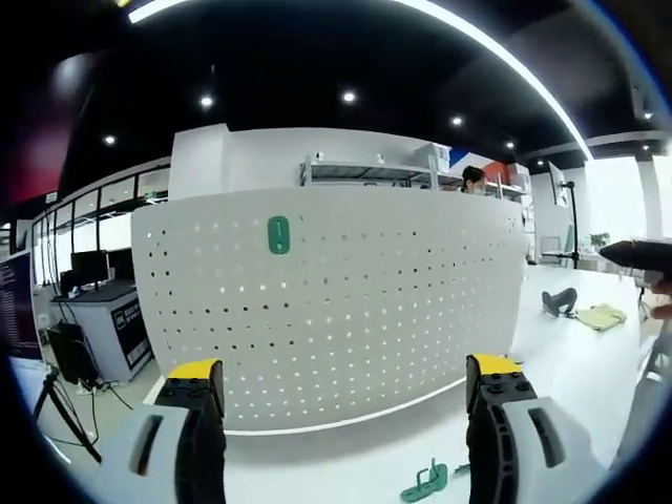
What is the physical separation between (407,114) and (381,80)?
77.9cm

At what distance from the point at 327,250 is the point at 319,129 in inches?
116.48

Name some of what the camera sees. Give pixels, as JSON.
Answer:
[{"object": "white counter", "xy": [347, 467]}]

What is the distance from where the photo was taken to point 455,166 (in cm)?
327.9

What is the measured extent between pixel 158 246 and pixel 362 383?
34.9 cm

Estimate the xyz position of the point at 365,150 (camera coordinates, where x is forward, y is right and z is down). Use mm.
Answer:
(2849, 339, -1487)

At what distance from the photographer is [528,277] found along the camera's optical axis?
1.051 m

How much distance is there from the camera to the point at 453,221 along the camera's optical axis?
0.315 meters

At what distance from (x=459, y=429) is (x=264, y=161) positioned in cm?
294.1

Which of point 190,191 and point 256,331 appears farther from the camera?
point 190,191

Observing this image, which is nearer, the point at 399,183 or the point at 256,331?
the point at 256,331

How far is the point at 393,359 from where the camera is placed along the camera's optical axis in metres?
0.308

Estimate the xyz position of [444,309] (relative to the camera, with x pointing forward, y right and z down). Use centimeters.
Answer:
(32.5, 16.6, 8.4)

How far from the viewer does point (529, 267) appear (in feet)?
4.349

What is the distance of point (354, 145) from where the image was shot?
2.801m

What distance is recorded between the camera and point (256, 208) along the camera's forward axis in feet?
0.796

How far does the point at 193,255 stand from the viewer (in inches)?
8.94

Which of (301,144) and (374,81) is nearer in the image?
(374,81)
